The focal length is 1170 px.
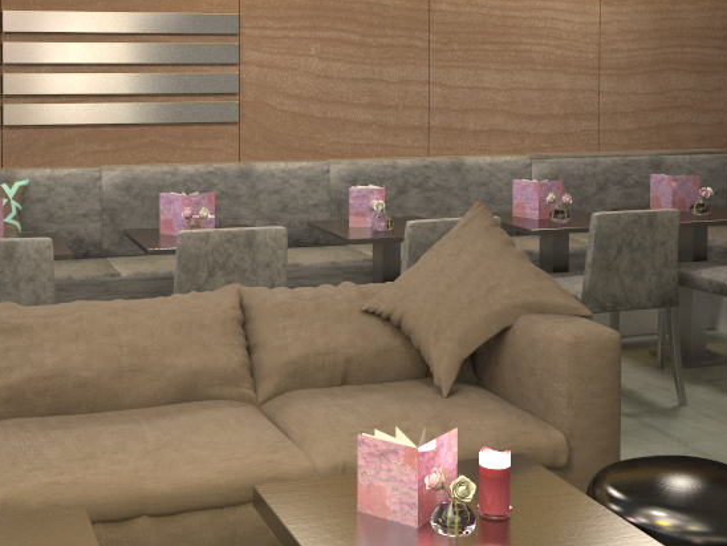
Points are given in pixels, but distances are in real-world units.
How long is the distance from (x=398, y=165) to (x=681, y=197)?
4.19 ft

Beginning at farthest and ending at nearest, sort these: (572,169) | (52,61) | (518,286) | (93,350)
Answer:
(572,169) > (52,61) > (518,286) > (93,350)

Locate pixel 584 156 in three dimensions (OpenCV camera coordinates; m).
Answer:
(1.11, -0.59, 5.92)

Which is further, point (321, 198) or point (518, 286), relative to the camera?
point (321, 198)

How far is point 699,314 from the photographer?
5309mm

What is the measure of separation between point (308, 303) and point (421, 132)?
2503 mm

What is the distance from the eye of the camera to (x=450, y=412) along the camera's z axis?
10.5 feet

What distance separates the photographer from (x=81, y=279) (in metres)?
4.69

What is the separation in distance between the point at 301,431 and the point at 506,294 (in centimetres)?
70

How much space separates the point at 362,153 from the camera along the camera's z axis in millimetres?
5651

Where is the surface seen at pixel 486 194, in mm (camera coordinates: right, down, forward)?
(595, -381, 5730)

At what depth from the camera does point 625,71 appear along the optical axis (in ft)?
20.0

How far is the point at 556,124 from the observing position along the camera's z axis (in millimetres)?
6009

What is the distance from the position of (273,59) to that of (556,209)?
1.50 meters

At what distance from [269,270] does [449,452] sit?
5.35 ft

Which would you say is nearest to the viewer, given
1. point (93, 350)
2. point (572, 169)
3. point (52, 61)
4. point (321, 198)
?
point (93, 350)

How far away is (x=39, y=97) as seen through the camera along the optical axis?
5049 mm

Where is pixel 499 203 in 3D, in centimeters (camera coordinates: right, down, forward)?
(66, -34, 576)

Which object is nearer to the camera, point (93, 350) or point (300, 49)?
point (93, 350)

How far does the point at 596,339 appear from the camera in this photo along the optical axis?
3.14m

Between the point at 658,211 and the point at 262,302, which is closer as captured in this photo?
the point at 262,302

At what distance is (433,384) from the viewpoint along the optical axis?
344 centimetres

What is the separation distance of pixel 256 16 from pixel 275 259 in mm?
1765
